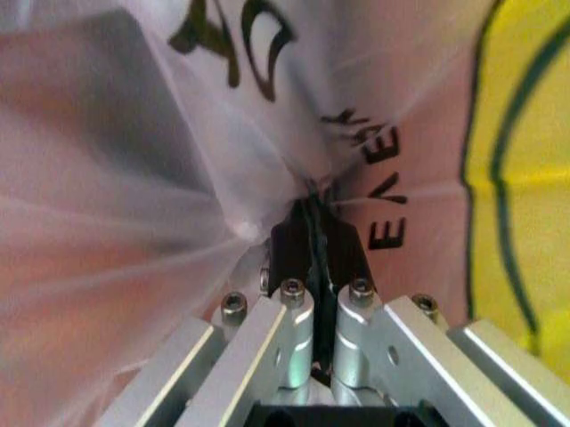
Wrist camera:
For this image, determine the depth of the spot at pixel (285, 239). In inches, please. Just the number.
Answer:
4.3
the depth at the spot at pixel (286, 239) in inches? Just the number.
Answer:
4.3
